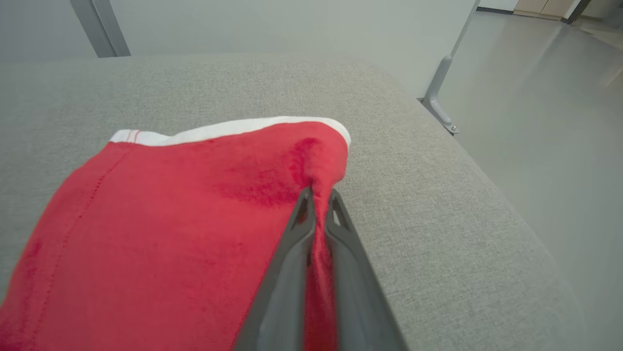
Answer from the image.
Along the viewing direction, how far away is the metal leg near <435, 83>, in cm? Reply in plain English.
Depth: 87.3 cm.
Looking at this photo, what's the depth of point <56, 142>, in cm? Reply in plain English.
Approximately 19.5 cm.
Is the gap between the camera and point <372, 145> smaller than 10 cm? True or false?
false
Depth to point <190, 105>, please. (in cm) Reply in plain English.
That's 24.8 cm.
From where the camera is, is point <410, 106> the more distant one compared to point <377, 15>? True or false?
false
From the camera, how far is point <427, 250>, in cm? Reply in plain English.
Roughly 17.4 cm.
